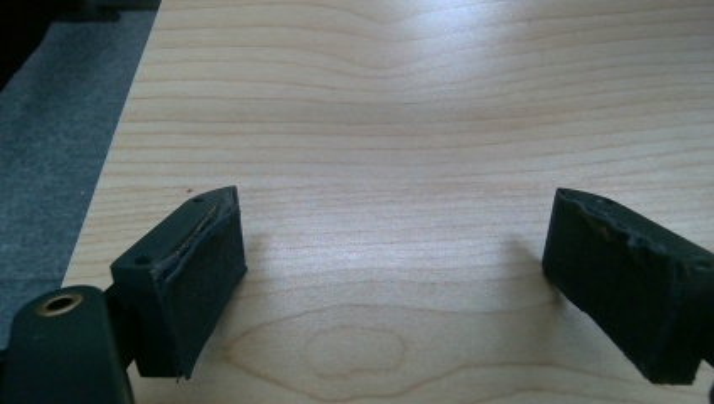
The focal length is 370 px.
Prompt: which one is more distant the surface at (234, 268) or the surface at (497, 85)
Response: surface at (497, 85)

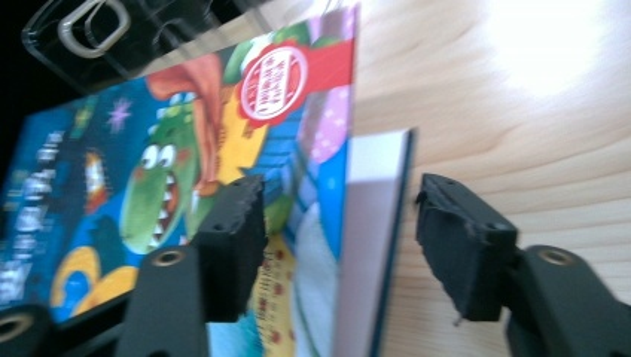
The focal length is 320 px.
Prompt: which one is more distant the surface at (548, 57) or the surface at (302, 240)
Response: surface at (548, 57)

